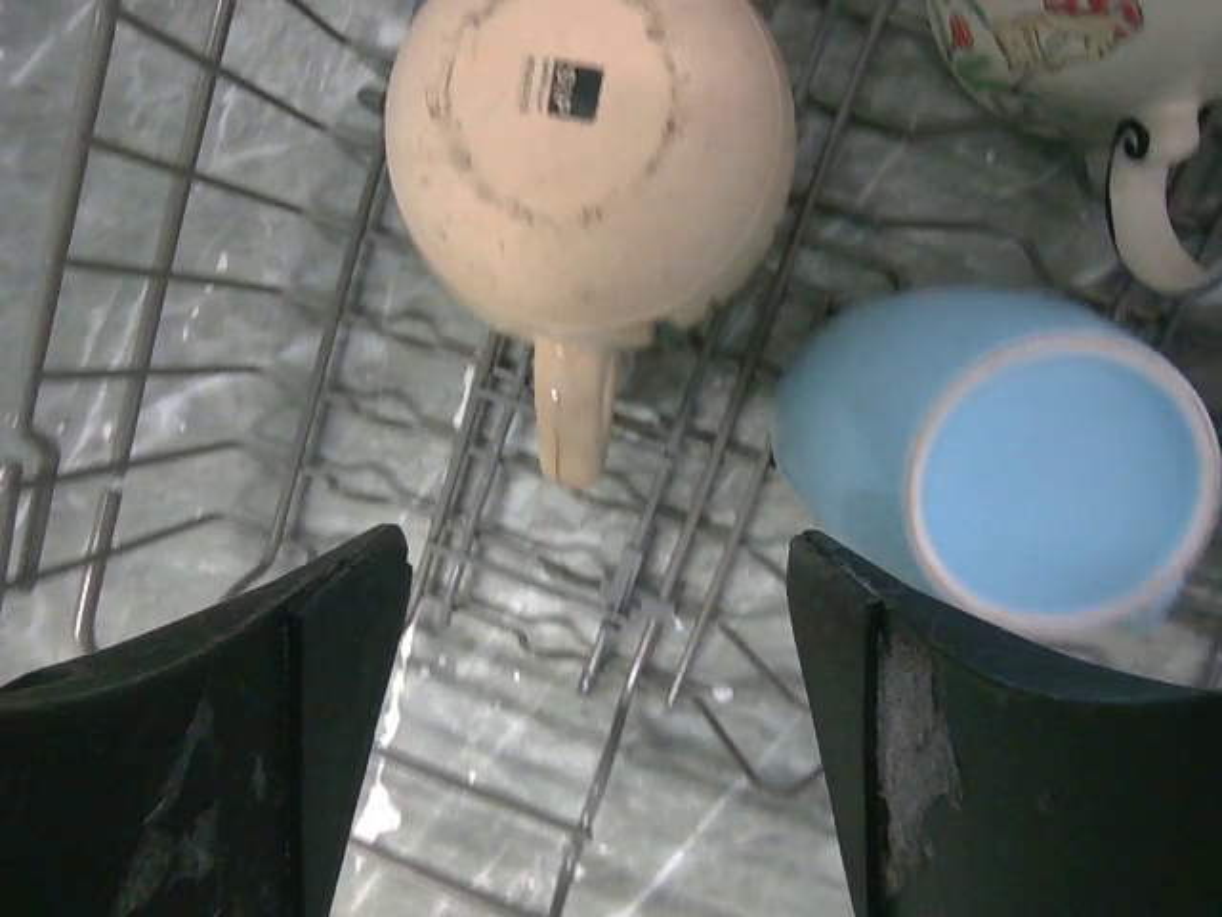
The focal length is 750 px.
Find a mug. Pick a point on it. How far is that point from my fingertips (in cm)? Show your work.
Where the fingertips would meet: pixel (609, 538), depth ≈ 14.9 cm
Mug: pixel (592, 153), depth ≈ 15.3 cm
Forward = object depth − fingertip depth = 15.3 − 14.9 = 0.4 cm
Right of the fingertips ≈ -0.4 cm
Down from the fingertips ≈ -7.8 cm
Distance = √(forward² + right² + down²) = √(0.4² + (-0.4)² + (-7.8)²) = 7.8 cm
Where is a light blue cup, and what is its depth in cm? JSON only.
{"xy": [995, 444], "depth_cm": 13.8}
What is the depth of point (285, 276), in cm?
26.9
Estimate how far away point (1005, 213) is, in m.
0.24
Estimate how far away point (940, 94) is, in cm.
23.3
